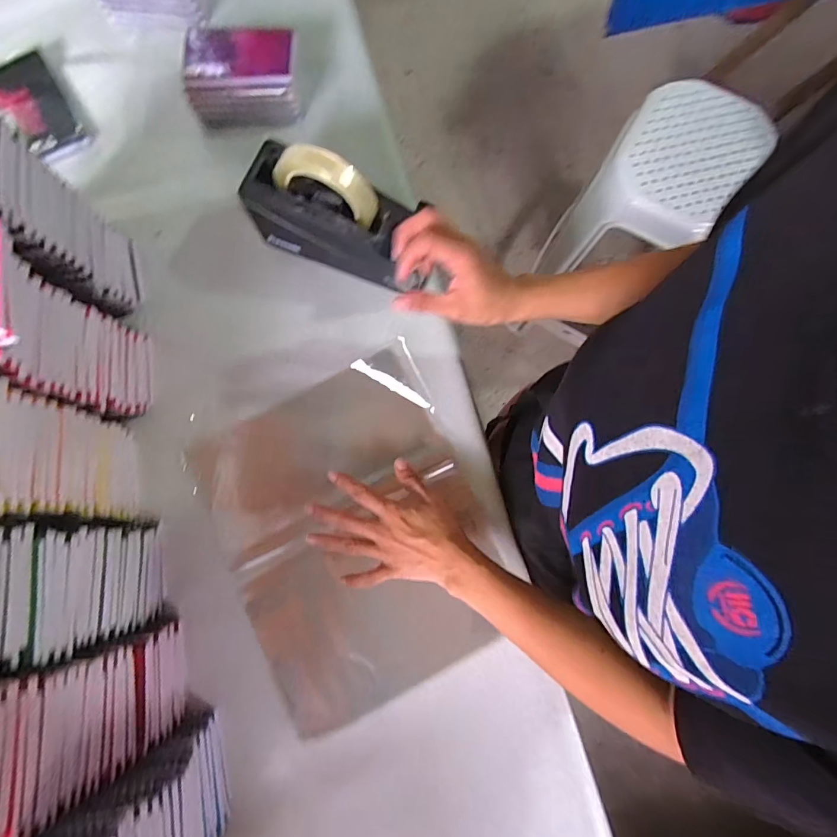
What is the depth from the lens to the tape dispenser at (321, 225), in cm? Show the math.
Opposite edges: (242, 207), (428, 277)
Physical size across the view ≈ 20.5 cm
Size in the image = √((428 - 242)² + (277 - 207)²) = 199 px
Focal length ≈ 460 px
Depth = focal length · physical size / size in the image = 460 · 20.5 / 199 = 47.4 cm
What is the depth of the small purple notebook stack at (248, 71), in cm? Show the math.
Opposite edges: (182, 77), (295, 77)
Physical size across the view ≈ 13.8 cm
Size in the image = 295 - 182 = 113 px
Depth = focal length · physical size / size in the image = 460 · 13.8 / 113 = 56.2 cm
